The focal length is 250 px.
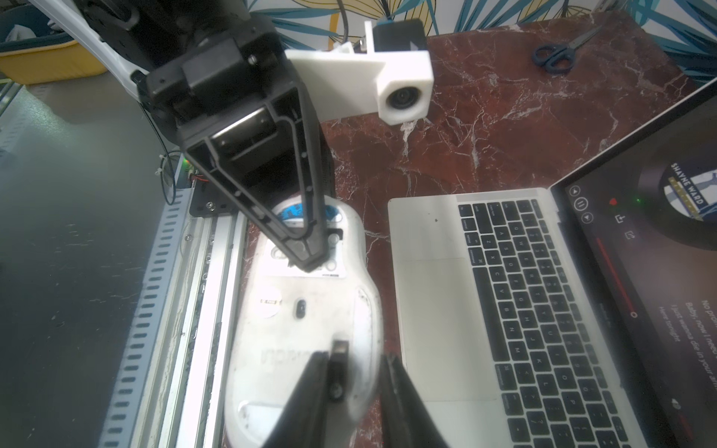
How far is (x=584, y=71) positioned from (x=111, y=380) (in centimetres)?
80.4

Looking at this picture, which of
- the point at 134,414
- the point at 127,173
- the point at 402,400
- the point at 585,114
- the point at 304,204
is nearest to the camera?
the point at 402,400

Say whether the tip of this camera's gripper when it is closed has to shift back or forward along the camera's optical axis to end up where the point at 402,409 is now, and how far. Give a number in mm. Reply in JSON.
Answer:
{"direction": "back", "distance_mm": 29}

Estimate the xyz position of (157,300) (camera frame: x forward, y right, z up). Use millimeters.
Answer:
(327, -254, -97)

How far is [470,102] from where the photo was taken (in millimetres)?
425

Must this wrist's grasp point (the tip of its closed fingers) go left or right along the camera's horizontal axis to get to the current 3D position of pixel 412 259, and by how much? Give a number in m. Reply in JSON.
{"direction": "right", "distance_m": 0.075}

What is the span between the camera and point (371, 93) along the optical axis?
15.8 centimetres

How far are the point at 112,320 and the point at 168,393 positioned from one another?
12.3cm

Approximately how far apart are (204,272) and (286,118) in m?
0.301

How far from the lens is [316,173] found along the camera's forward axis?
0.393 feet

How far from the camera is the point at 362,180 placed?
0.380 metres

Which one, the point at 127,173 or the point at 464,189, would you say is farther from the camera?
the point at 127,173

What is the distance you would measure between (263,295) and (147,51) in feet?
0.620

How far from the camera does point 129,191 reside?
40.6cm

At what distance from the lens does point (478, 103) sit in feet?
1.381

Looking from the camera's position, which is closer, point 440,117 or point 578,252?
point 578,252

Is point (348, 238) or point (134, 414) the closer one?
point (348, 238)

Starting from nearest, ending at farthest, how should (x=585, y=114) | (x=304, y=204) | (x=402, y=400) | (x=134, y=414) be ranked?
1. (x=402, y=400)
2. (x=304, y=204)
3. (x=134, y=414)
4. (x=585, y=114)

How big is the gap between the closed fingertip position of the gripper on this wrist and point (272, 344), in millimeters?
35

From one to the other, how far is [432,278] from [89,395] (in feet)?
1.358

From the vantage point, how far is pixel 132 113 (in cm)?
48.5

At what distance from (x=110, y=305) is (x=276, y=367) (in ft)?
1.213

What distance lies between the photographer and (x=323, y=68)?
14.4 cm

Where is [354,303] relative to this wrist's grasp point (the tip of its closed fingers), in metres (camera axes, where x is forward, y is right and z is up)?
(0.012, 0.000, 0.018)

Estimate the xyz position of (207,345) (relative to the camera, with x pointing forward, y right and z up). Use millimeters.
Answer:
(300, -173, -139)

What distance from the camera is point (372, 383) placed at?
96mm

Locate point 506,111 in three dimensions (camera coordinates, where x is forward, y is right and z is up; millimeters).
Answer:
(409, 251, 166)
